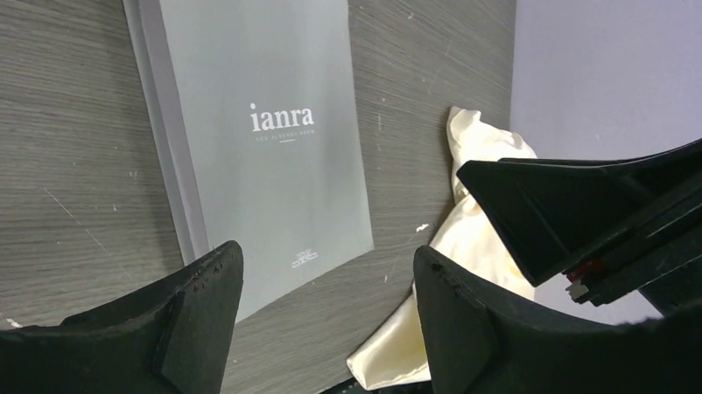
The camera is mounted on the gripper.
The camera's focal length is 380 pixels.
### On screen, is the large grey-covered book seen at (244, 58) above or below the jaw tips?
Above

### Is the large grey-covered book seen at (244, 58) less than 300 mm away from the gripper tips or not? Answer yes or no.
Yes

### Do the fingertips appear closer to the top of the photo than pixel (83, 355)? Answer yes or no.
Yes

